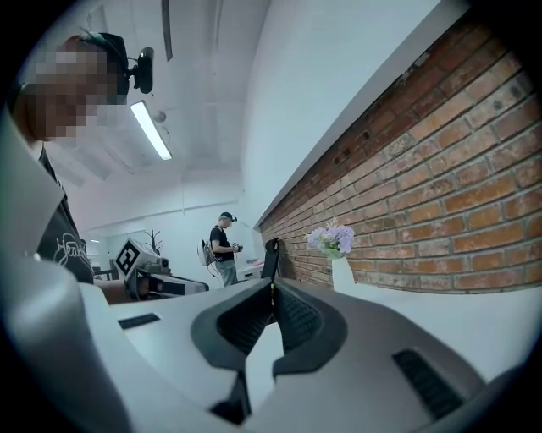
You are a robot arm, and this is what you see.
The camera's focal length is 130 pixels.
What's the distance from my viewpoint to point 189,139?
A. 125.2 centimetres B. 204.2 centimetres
B
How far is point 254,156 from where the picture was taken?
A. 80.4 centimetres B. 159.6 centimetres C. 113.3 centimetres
B
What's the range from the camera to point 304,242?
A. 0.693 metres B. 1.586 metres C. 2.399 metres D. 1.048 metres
D
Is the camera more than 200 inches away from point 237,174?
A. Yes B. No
B
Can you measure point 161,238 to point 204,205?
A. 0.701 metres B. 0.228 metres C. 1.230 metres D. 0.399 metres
C
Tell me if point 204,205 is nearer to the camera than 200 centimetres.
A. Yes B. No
B
